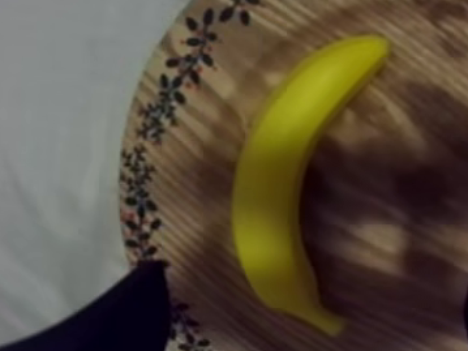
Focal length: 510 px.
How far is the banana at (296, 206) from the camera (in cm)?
29.0
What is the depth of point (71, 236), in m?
0.34
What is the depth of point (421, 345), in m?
0.28
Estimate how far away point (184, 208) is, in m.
0.31
